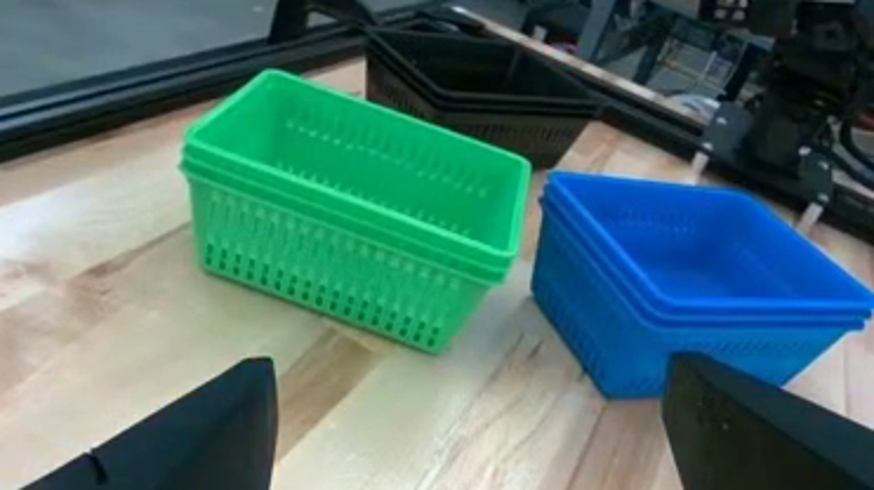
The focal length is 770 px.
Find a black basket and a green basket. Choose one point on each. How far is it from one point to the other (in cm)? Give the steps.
Black basket: at (526, 116), depth ≈ 53.5 cm
Green basket: at (359, 206), depth ≈ 32.4 cm
Gap across the image ≈ 13.1 cm
Depth gap = 53.5 − 32.4 = 21.1 cm
Distance = √(gap across the image² + depth gap²) = √(13.1² + 21.1²) = 24.8 cm
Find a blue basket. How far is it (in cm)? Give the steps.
Location: (620, 342)
Edge pixels: (532, 288), (791, 377)
Apparent size = √((791 − 532)² + (377 − 288)²) = 274 px
Real size ≈ 13.7 cm
Distance = focal length × real size / apparent size = 770 × 13.7 / 274 = 38.5 cm
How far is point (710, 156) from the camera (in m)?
0.717
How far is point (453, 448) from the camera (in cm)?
32.2
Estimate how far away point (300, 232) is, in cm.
33.7
